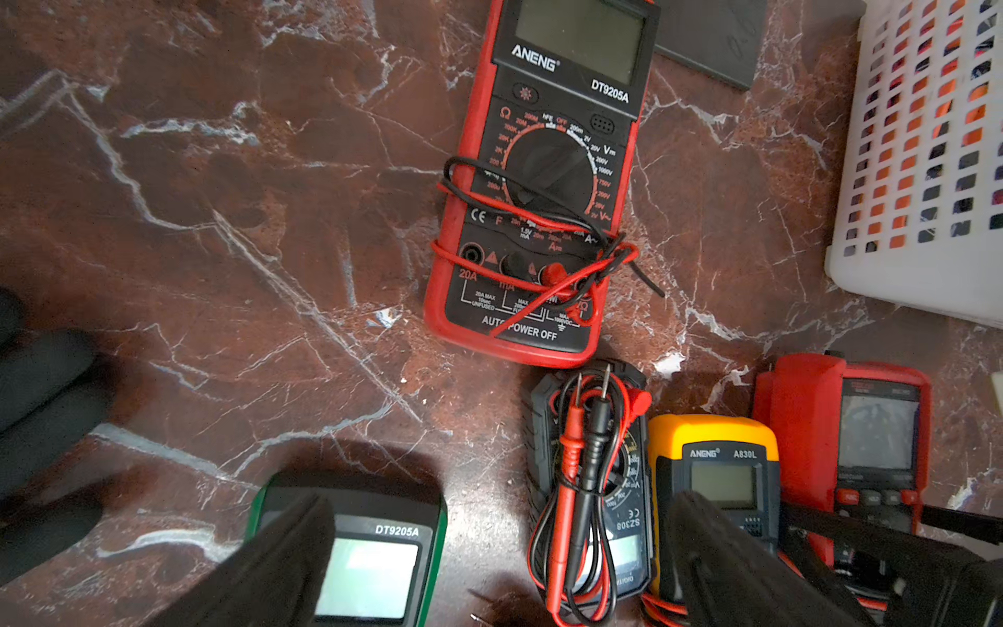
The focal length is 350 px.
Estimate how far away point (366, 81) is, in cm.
18.1
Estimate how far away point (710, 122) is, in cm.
22.5
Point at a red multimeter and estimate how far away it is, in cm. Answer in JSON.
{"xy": [848, 414], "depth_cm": 19.2}
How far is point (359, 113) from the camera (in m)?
0.18
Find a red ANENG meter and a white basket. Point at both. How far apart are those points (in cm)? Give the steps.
Red ANENG meter: pixel (531, 249), depth ≈ 16.4 cm
White basket: pixel (914, 251), depth ≈ 18.4 cm
Difference in the image plane ≈ 20.3 cm
Depth difference = 18.4 − 16.4 = 2.0 cm
Straight-line distance = √(difference in the image plane² + depth difference²) = √(20.3² + 2.0²) = 20.4 cm
